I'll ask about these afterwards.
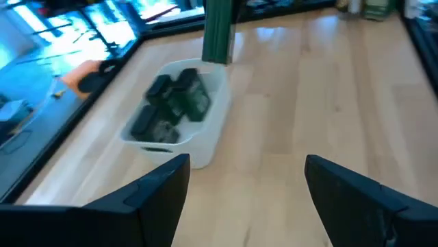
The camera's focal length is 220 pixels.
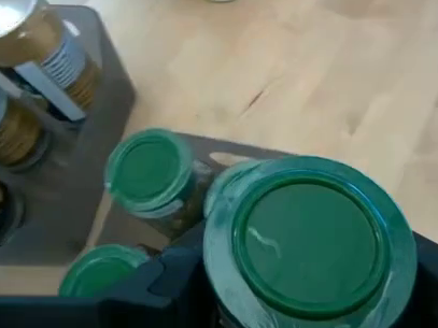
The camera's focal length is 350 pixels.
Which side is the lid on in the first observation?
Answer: Left
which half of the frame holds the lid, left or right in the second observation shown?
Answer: Left
